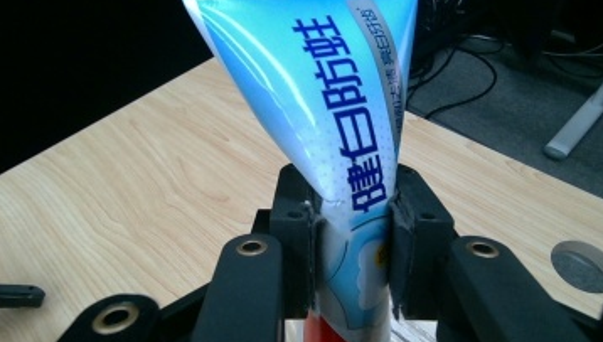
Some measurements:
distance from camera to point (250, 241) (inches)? 3.0 inches.
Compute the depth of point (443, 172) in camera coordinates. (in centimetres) 38.3 centimetres.
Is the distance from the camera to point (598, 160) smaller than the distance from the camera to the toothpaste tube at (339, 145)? No.
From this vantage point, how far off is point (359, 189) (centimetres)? 8.3 centimetres.
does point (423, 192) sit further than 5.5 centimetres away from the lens Yes.
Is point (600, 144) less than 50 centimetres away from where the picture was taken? No.
